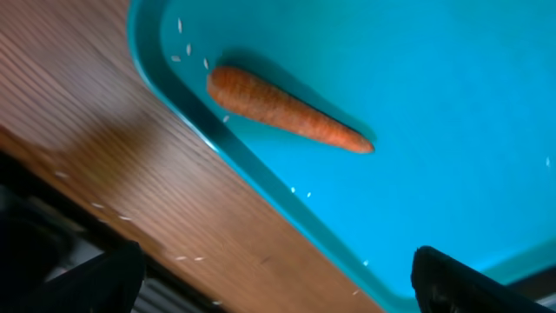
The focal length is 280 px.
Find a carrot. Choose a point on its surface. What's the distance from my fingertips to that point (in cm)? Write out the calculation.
Where the fingertips would meet: at (276, 257), depth ≈ 9.5 cm
Carrot: at (240, 91), depth ≈ 17.8 cm
Forward = object depth - fingertip depth = 17.8 - 9.5 = 8.3 cm
Right of the fingertips ≈ -2.3 cm
Down from the fingertips ≈ -7.5 cm
Distance = √(forward² + right² + down²) = √(8.3² + (-2.3)² + (-7.5)²) = 11.4 cm
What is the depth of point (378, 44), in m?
0.188
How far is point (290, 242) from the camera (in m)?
0.280
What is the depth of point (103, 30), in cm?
18.1
